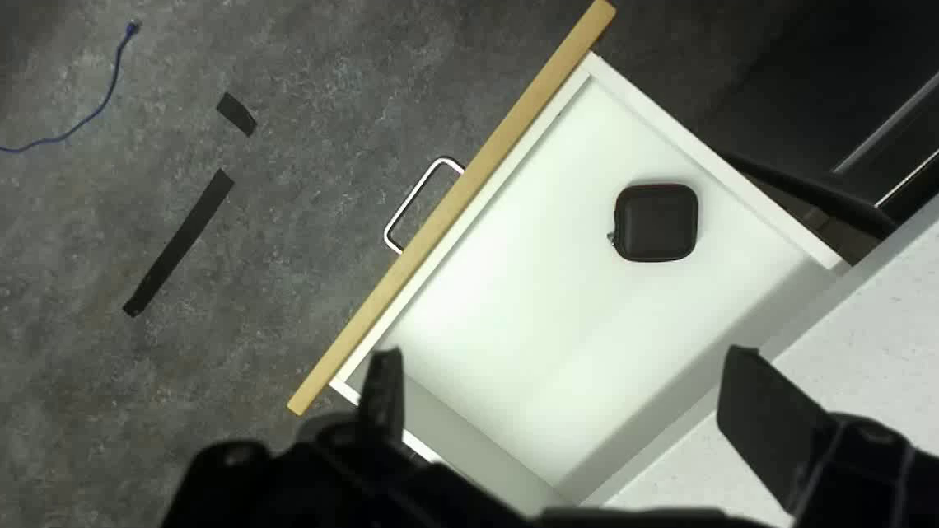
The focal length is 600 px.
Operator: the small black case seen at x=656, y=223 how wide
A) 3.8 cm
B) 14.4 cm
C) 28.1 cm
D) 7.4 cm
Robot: D
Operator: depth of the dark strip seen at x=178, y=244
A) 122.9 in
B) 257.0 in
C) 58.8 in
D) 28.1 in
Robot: C
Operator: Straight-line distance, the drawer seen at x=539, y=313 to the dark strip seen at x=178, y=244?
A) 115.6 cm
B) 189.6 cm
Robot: A
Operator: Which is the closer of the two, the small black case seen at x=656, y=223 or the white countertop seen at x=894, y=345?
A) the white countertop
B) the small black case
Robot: A
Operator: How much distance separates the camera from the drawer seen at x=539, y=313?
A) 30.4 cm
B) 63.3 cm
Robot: B
